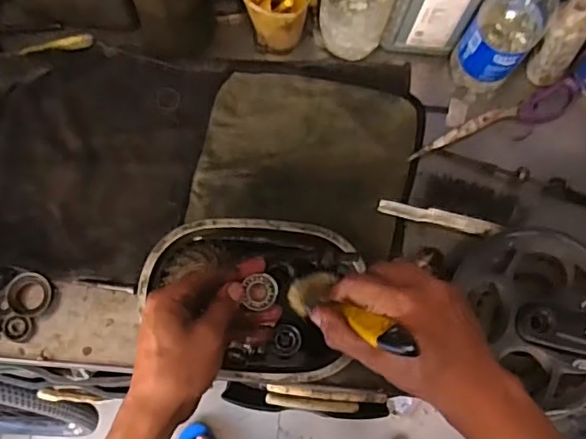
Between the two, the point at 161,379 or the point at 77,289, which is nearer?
the point at 161,379

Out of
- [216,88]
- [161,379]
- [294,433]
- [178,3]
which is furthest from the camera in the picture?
[294,433]

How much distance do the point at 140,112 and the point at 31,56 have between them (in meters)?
0.127

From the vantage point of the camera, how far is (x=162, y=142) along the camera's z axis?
2.056 feet

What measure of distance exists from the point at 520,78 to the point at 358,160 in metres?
0.203

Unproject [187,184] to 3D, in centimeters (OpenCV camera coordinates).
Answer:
(-11.2, -3.1, 61.0)

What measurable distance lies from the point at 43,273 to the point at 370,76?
15.71 inches

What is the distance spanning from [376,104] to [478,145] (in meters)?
0.118

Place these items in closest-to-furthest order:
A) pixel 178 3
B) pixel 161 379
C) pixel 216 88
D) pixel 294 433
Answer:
pixel 161 379 < pixel 178 3 < pixel 216 88 < pixel 294 433

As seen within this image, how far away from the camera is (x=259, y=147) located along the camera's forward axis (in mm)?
627

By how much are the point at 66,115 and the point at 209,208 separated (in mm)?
186

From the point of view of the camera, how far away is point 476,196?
606 millimetres

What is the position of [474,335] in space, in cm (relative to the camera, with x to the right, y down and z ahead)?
(13.1, 8.8, 41.5)

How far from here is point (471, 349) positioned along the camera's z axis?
40.7cm

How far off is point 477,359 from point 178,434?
3.536 ft

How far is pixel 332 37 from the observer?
0.656 metres

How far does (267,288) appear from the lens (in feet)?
1.560

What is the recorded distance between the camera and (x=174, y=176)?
613mm

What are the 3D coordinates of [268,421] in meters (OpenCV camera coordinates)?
(-0.063, 0.496, 1.329)

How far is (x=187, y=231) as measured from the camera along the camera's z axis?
56.7 cm

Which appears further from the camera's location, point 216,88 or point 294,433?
point 294,433

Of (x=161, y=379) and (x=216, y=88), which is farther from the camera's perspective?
(x=216, y=88)

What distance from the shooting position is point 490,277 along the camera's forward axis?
55.1cm
